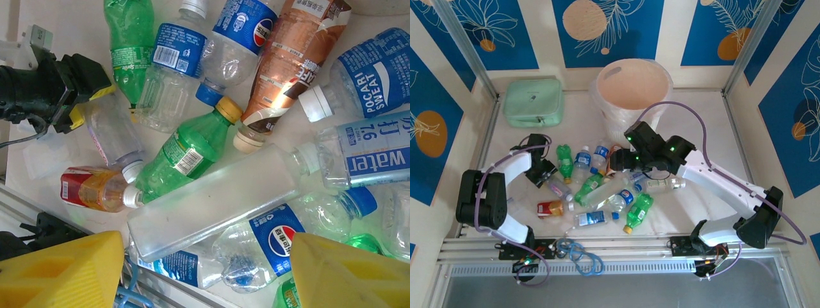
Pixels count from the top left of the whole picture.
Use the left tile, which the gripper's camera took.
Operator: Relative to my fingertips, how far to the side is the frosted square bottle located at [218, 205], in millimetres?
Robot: Right by 11 millimetres
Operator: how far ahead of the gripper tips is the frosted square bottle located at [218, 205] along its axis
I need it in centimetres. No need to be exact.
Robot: 12 centimetres
